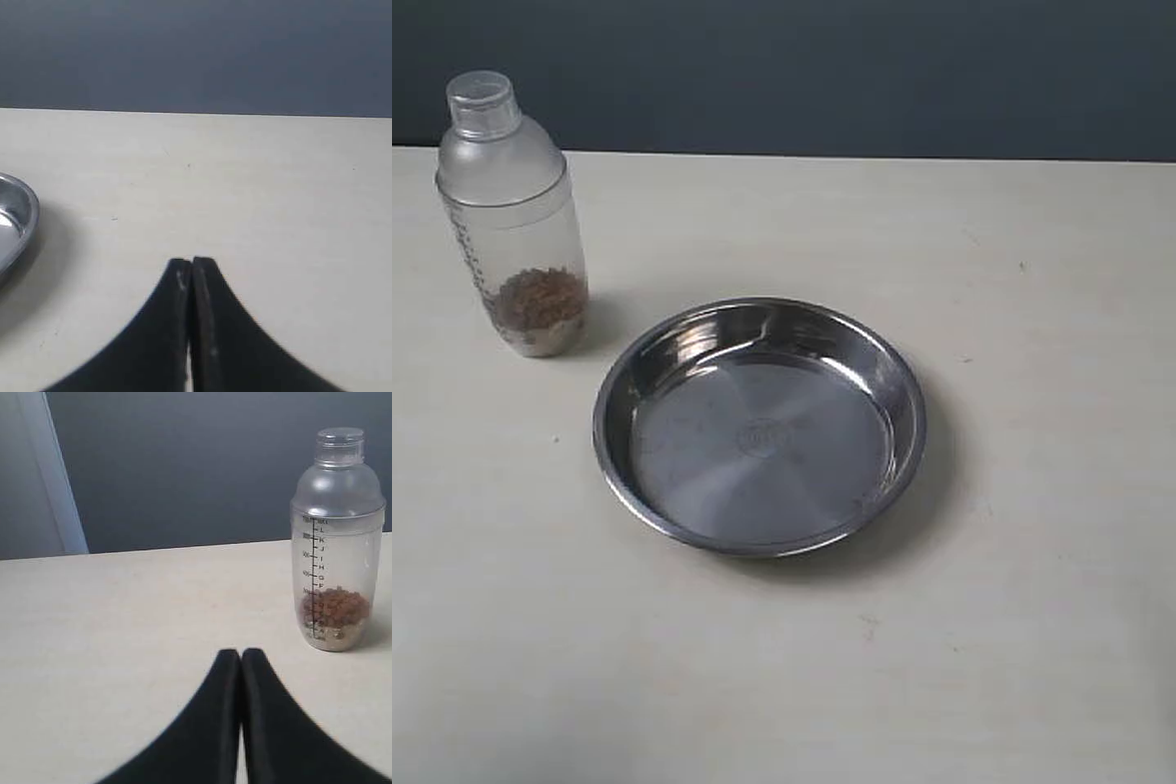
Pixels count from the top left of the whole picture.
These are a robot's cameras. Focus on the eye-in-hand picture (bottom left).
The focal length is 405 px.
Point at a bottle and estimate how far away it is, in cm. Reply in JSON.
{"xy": [336, 541], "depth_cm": 37.4}
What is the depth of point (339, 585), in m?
0.397
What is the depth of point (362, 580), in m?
0.399
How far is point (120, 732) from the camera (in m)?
0.362
